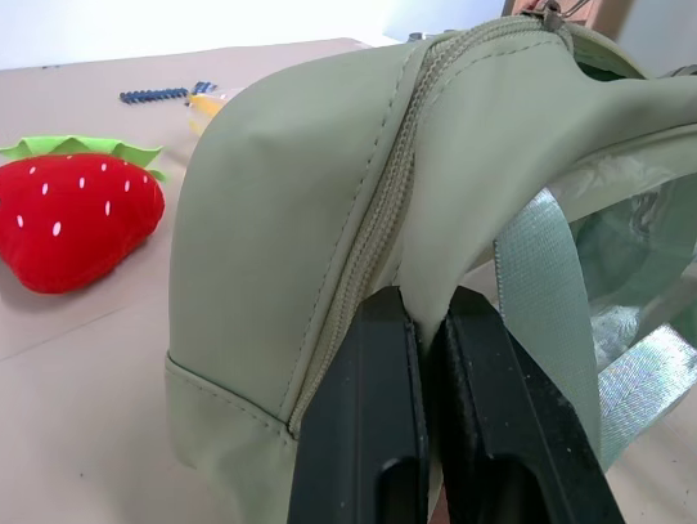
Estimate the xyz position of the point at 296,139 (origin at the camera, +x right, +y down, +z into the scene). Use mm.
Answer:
(-11, -27, 113)

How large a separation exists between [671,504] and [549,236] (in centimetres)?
18.6

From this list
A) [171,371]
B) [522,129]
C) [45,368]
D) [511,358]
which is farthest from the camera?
[45,368]

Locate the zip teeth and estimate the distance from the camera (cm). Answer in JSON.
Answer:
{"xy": [391, 183], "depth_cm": 10.3}

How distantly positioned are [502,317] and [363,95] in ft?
0.185

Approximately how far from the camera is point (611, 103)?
9.9cm

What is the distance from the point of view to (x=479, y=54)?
4.11 inches

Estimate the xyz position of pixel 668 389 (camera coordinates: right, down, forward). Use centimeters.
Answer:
(11.7, 4.7, 17.7)

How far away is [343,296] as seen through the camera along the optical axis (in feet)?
0.363

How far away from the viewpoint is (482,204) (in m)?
0.085

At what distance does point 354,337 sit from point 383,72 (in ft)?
0.216

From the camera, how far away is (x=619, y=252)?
0.185m

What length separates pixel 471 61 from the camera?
104 millimetres

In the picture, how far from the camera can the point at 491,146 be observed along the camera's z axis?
0.299ft

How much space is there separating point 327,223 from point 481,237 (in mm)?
40

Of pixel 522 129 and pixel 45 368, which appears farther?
pixel 45 368

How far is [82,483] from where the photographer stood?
0.634ft
